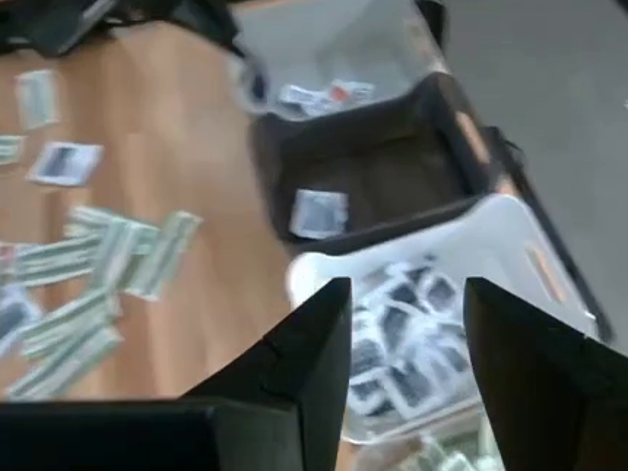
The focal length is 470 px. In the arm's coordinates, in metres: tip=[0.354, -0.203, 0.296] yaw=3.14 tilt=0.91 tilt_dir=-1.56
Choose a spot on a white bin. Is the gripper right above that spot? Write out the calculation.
White bin: pixel (488, 245)
Where the gripper would land: (393, 427)
Gap right in the picture: about 0.092 m
Gap up in the picture: about 0.159 m
Picture right, in the arm's axes = (cos(yaw), sin(yaw)) = (cos(3.14), sin(3.14)) = (-1.000, 0.002)
Picture up, in the arm's axes = (-sin(yaw), cos(yaw)) = (-0.002, -1.000)
Move = gap right * picture right + gap up * picture up = 0.092 * (-1.000, 0.002) + 0.159 * (-0.002, -1.000) = (-0.092, -0.159) m
Target = tip + move = (0.354, -0.203) + (-0.092, -0.159) = (0.262, -0.362) m
Length of the move = sqrt((-0.092)^2 + (-0.159)^2) = 0.184 m
Lined up (within 0.02 m)? 0.184 >= 0.02, so no
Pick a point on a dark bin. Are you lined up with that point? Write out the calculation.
Dark bin: pixel (384, 152)
Where the gripper would land: (393, 427)
Gap right in the picture: about -0.001 m
Gap up in the picture: about 0.270 m
Picture right, in the arm's axes = (cos(yaw), sin(yaw)) = (cos(3.14), sin(3.14)) = (-1.000, 0.002)
Picture up, in the arm's axes = (-sin(yaw), cos(yaw)) = (-0.002, -1.000)
Move = gap right * picture right + gap up * picture up = -0.001 * (-1.000, 0.002) + 0.270 * (-0.002, -1.000) = (0.000, -0.270) m
Target = tip + move = (0.354, -0.203) + (0.000, -0.270) = (0.354, -0.473) m
Length of the move = sqrt(0.000^2 + (-0.270)^2) = 0.270 m
Lined up (within 0.02 m)? 0.270 >= 0.02, so no
